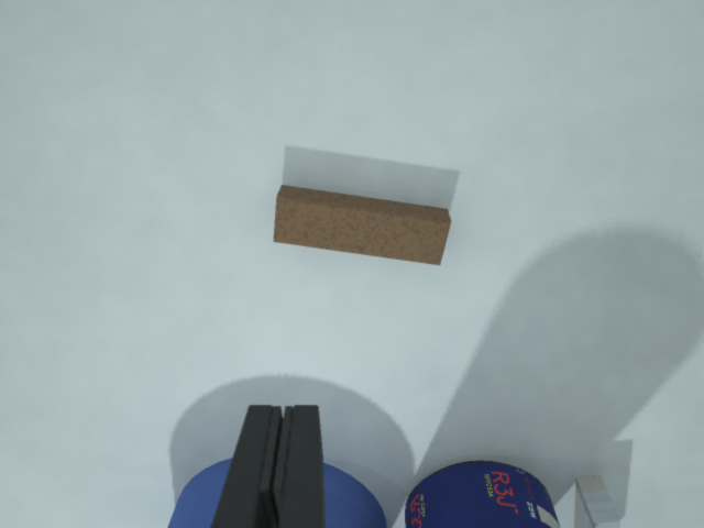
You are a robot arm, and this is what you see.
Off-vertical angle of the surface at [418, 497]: 0°
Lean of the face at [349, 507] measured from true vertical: 0°
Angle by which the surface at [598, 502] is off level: 90°
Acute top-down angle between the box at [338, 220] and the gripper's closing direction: 9°
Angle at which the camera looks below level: 61°
